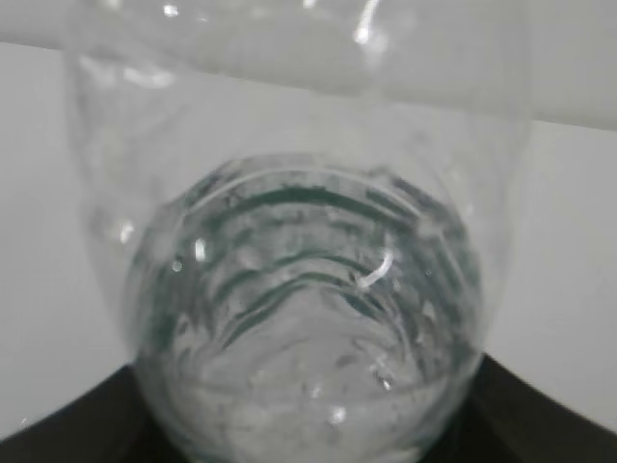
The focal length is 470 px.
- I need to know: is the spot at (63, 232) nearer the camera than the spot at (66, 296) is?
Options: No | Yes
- No
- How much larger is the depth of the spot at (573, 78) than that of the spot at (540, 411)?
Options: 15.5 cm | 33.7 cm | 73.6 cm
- 33.7 cm
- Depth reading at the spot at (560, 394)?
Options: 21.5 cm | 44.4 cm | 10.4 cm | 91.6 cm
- 21.5 cm
